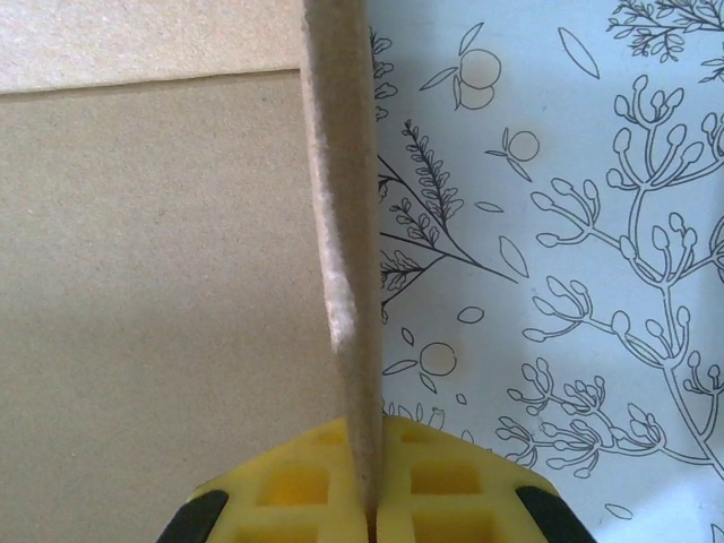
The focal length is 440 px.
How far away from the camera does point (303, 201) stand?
0.348 ft

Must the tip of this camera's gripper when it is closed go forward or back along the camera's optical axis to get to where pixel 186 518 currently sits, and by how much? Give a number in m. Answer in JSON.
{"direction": "back", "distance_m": 0.036}

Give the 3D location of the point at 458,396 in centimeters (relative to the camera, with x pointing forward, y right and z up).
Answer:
(11.1, 2.4, -3.2)

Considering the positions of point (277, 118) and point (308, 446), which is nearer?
point (308, 446)

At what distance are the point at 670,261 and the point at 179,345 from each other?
0.122 metres

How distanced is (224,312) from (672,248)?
108 millimetres

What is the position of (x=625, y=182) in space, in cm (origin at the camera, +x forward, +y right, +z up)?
(10.0, 5.9, 2.0)

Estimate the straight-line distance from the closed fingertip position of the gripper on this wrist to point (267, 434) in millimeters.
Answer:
36

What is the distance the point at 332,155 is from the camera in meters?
0.060

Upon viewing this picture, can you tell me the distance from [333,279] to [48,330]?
103 millimetres

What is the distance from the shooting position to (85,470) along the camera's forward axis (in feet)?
0.411

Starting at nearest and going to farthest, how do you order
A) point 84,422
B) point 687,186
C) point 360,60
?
1. point 360,60
2. point 687,186
3. point 84,422

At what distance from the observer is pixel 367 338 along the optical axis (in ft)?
0.212

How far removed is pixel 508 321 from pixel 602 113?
52 millimetres

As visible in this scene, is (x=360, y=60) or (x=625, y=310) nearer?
(x=360, y=60)

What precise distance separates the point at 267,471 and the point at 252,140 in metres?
0.073

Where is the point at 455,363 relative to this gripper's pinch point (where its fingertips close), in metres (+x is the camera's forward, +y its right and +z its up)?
(0.017, 0.021, 0.012)

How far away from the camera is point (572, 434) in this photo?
0.356 feet

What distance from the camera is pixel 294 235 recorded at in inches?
4.23

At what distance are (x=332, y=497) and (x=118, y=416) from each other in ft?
0.286

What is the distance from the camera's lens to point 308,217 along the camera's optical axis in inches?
4.20

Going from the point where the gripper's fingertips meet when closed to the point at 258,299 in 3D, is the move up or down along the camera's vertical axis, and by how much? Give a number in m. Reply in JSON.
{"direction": "up", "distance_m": 0.029}

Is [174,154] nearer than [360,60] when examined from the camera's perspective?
No

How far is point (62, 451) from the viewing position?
126 mm

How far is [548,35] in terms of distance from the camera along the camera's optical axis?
3.88 inches

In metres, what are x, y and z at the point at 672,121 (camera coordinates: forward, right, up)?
(0.097, 0.068, 0.033)

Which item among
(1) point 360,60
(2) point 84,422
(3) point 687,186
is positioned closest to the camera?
(1) point 360,60
